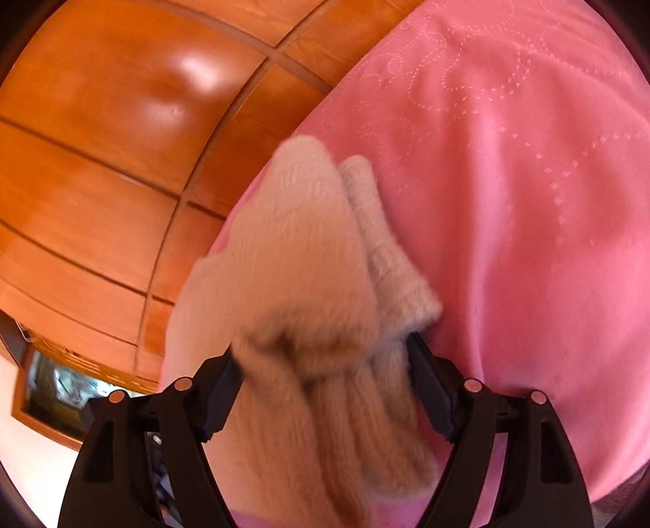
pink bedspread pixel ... column 509, row 203
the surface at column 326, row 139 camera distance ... 30 centimetres.
